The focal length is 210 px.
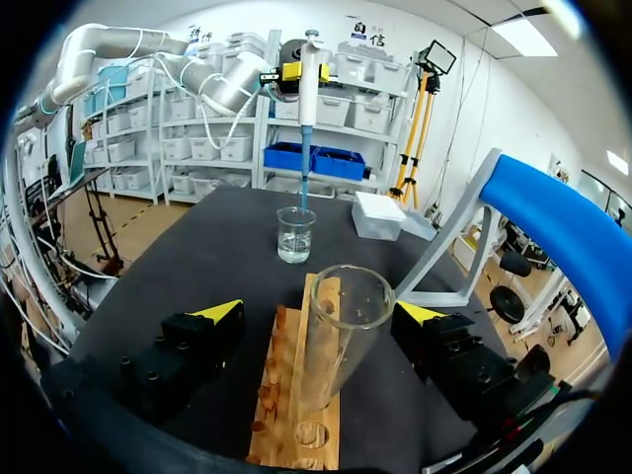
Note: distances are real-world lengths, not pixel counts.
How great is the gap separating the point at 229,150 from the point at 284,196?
142.4cm

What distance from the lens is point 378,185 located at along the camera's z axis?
5.737 ft

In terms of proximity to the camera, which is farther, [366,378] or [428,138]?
[428,138]

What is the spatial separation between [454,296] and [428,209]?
2.361 m

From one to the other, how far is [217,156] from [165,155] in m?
0.659

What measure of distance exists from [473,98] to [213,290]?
9.802 ft

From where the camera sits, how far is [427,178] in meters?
2.199

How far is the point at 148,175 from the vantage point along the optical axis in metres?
2.055

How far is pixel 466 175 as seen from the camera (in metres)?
2.152

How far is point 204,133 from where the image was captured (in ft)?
6.415

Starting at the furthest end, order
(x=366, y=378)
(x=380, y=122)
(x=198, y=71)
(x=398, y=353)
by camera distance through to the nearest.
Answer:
(x=380, y=122) → (x=198, y=71) → (x=398, y=353) → (x=366, y=378)

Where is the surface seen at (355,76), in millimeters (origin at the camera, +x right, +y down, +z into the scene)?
(285, -1239, 1319)

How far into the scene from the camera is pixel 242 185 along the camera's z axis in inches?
75.97

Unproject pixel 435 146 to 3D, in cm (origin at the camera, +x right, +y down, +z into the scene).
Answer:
(133.4, -97.5, 200.0)

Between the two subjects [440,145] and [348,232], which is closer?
[348,232]

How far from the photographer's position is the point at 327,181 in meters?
2.118

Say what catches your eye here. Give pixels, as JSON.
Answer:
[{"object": "tube", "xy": [336, 337]}]

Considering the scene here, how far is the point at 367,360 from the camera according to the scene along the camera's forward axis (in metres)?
0.220
